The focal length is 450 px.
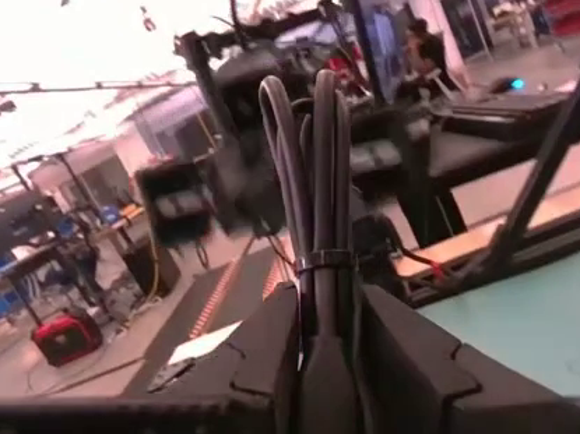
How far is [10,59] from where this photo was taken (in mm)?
4178

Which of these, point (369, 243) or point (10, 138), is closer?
point (369, 243)

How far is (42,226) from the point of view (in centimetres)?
427.7

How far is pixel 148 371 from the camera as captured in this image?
110.26 inches

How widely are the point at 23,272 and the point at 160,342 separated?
1.702 metres

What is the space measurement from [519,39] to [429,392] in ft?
16.942

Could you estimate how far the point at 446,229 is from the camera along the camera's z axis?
3.116 ft

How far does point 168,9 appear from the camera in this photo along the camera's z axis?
175.49 inches

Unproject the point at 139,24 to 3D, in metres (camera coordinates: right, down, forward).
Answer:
(-1.487, -1.901, 4.459)

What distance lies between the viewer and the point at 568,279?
48.0 centimetres

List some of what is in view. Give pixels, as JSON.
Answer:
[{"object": "black cable", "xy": [320, 179]}]

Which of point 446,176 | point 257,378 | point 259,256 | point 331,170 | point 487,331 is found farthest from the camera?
point 259,256

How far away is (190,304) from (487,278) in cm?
328.5

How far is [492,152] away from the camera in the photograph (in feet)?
2.769

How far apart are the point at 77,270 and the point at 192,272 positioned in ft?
3.371

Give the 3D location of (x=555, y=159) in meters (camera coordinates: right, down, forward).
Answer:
(0.296, -0.064, 0.503)

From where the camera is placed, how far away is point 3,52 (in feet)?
13.503

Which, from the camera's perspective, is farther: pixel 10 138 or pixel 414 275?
pixel 10 138
